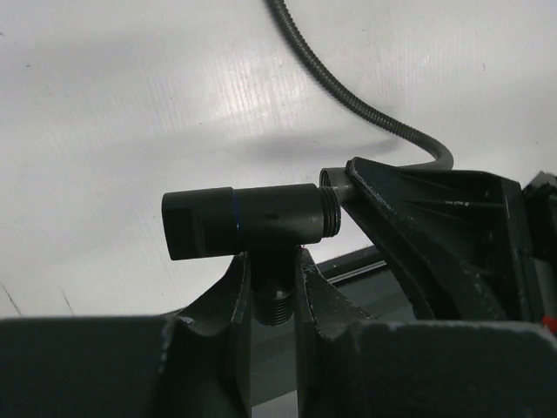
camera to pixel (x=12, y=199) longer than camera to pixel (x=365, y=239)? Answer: No.
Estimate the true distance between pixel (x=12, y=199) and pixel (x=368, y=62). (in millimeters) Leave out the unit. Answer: 336
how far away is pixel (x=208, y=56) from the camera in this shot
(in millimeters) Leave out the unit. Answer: 283
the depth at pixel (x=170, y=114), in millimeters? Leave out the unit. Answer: 290
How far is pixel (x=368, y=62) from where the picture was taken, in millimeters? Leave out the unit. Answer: 323
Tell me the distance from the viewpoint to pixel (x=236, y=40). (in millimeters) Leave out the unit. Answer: 285
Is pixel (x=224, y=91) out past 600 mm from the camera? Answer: No.
